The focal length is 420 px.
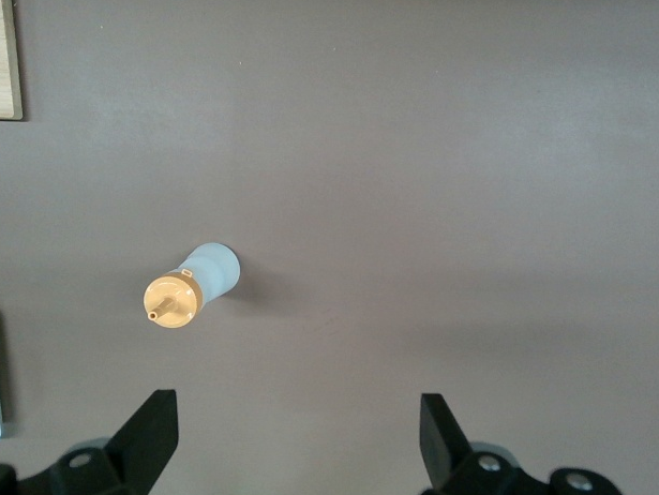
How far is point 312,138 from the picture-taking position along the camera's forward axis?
1.746 ft

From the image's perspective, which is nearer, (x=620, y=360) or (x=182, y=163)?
(x=182, y=163)

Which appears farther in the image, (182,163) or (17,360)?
(17,360)

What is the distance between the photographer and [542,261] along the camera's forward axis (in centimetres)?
55.6

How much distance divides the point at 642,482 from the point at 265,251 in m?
0.653

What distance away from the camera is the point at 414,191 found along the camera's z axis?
1.779 feet

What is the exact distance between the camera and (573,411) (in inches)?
23.32

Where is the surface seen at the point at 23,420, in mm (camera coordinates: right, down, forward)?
(-449, 254, 600)

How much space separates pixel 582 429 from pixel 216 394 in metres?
0.533

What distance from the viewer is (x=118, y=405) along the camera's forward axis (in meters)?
0.595

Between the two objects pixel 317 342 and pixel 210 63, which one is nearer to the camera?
pixel 210 63

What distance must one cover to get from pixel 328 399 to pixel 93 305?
35.4 centimetres

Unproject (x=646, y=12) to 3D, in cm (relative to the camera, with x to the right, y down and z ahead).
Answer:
(38.6, -28.7, 50.6)

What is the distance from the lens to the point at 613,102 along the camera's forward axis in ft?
1.714

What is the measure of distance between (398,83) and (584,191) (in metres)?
0.283

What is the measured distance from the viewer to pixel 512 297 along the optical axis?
56.5 cm

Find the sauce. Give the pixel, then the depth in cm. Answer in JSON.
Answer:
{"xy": [189, 285], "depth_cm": 39.9}

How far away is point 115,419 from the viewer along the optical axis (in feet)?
1.965
